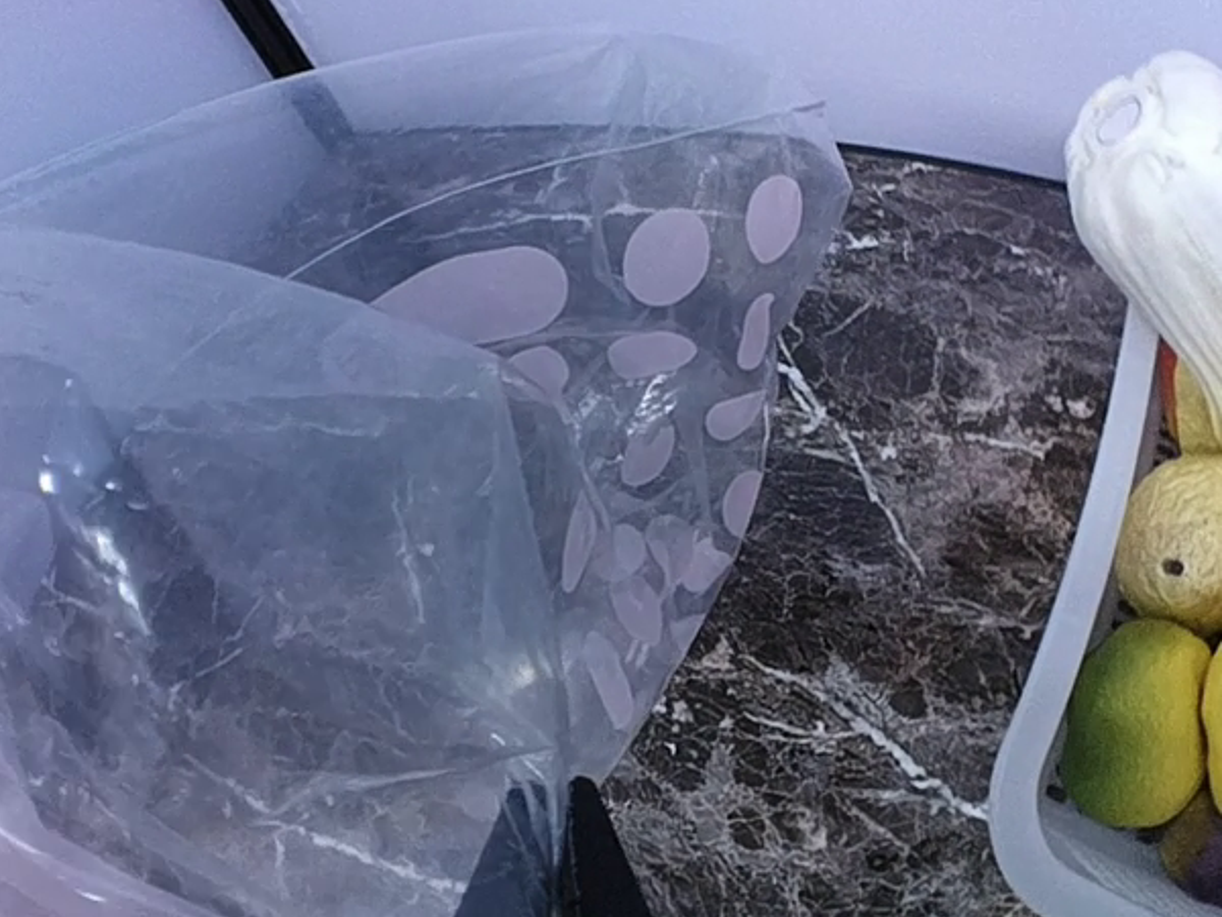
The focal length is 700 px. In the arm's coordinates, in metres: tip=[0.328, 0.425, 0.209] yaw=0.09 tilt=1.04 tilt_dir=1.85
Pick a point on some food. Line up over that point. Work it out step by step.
Food: pixel (1133, 685)
Where the gripper would land: (706, 827)
Offset right in the image ≈ 0.155 m
Offset up in the image ≈ 0.017 m
Image right, in the arm's axes = (cos(yaw), sin(yaw)) = (cos(0.09), sin(0.09)) = (0.996, 0.090)
Image up, in the arm's axes = (-sin(yaw), cos(yaw)) = (-0.090, 0.996)
Move = offset right × image right + offset up × image up = 0.155 × (0.996, 0.090) + 0.017 × (-0.090, 0.996) = (0.153, 0.031) m
New position = tip + move = (0.328, 0.425) + (0.153, 0.031) = (0.481, 0.456) m
Distance to move = √(0.153² + 0.031²) = 0.156 m
Lined up to begin with (within 0.02 m)? 0.156 ≥ 0.02, so no
